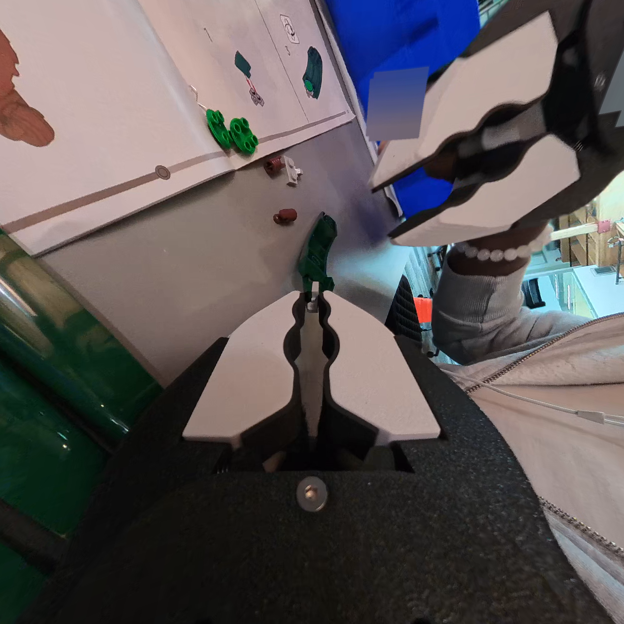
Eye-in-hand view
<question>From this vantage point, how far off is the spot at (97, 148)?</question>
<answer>about 8.4 cm</answer>
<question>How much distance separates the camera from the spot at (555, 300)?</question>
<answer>about 424.1 cm</answer>
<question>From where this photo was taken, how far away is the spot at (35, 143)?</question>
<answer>about 7.3 cm</answer>
